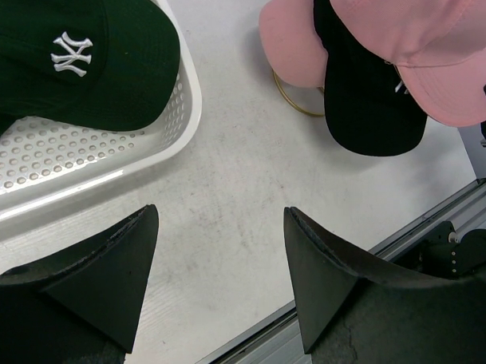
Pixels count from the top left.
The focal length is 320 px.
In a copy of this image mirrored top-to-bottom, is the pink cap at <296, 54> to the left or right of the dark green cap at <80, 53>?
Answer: right
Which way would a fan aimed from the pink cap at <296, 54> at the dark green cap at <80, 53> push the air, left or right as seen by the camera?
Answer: left
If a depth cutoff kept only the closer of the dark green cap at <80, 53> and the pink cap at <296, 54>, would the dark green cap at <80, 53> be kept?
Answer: yes
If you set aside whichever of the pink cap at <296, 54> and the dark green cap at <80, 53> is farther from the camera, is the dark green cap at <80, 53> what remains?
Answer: yes
